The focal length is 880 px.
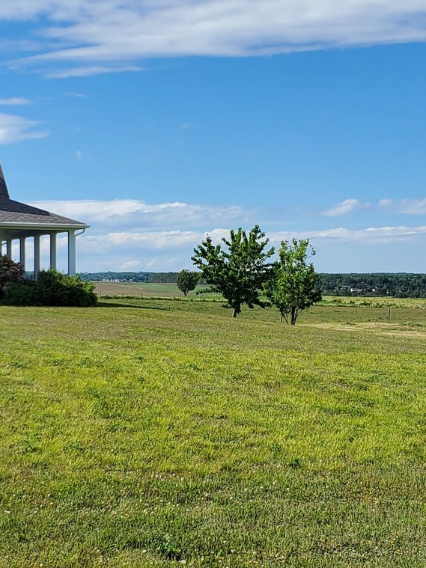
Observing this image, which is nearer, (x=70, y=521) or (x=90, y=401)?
(x=70, y=521)

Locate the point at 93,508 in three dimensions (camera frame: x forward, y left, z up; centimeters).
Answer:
(1002, 135, -256)

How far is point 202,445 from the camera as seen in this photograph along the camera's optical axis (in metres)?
12.1

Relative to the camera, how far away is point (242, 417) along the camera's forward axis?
1347 cm

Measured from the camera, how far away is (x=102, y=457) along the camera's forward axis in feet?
37.4

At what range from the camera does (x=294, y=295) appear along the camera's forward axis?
56.0m

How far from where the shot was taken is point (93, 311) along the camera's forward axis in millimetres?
30519

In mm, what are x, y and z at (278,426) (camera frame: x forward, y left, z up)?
(13180, -990, -2151)

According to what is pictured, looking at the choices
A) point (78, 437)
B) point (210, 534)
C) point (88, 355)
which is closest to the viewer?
point (210, 534)

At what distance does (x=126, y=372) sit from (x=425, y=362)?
7023mm

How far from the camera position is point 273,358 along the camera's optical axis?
18.3 meters

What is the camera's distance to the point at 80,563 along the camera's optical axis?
8729 millimetres

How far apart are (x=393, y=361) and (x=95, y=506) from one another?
10.3 metres

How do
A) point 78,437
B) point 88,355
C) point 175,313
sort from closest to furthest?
point 78,437
point 88,355
point 175,313

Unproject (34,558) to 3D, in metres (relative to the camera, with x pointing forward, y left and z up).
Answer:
(8.74, 1.77, -2.73)

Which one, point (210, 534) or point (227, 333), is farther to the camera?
point (227, 333)

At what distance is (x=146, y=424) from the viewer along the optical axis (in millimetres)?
12838

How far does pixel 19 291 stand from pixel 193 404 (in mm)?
21110

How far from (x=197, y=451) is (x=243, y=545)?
2.69 m

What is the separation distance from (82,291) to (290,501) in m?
25.1

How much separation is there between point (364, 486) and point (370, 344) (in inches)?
476

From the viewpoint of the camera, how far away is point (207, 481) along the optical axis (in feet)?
35.9

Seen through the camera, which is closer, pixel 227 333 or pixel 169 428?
pixel 169 428
